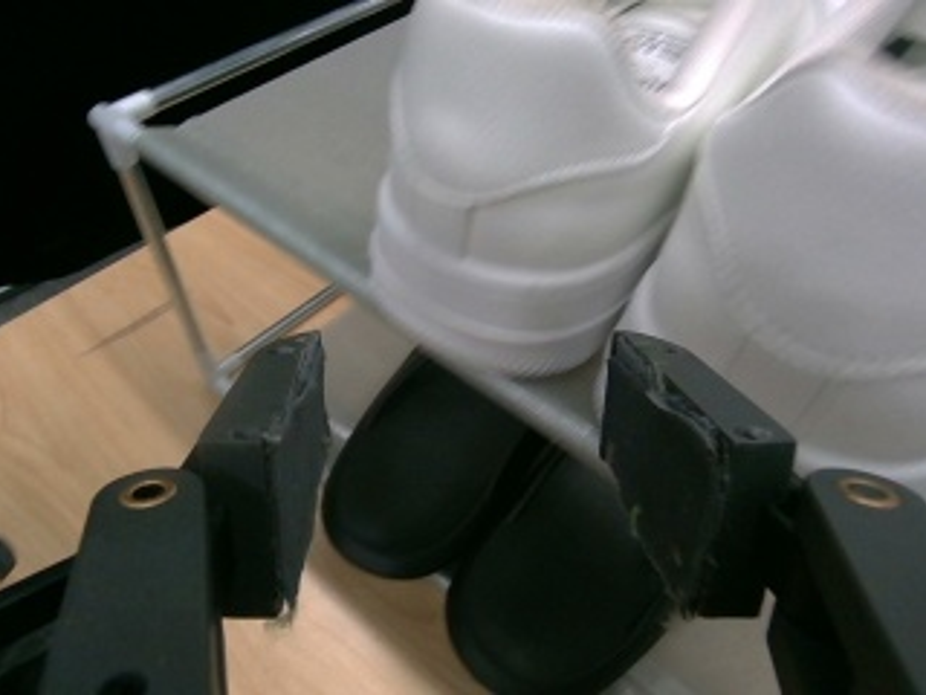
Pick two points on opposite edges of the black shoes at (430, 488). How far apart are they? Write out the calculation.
Real size ≈ 8.8 cm
Edges: (354, 433), (481, 524)
Size in pixels = √((481 - 354)² + (524 - 433)²) = 156 px
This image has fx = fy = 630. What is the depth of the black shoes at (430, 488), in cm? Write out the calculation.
Distance from the camera = focal length × real size / size in pixels = 630 × 8.8 / 156 = 35.5 cm
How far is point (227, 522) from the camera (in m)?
0.072
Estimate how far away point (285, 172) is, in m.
0.266
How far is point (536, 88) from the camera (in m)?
0.135
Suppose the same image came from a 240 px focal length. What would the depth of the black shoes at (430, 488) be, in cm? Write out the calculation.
Distance from the camera = focal length × real size / size in pixels = 240 × 8.8 / 156 = 13.5 cm
